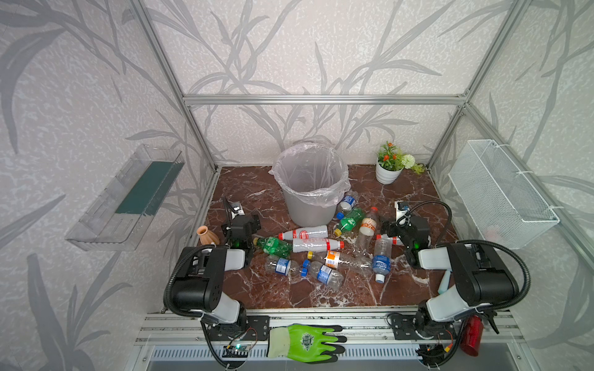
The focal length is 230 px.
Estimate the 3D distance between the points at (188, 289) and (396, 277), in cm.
71.1
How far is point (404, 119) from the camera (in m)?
1.061
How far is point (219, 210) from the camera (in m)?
1.058
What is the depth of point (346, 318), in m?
0.779
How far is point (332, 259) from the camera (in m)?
0.845
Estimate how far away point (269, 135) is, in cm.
112.6
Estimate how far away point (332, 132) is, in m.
1.123
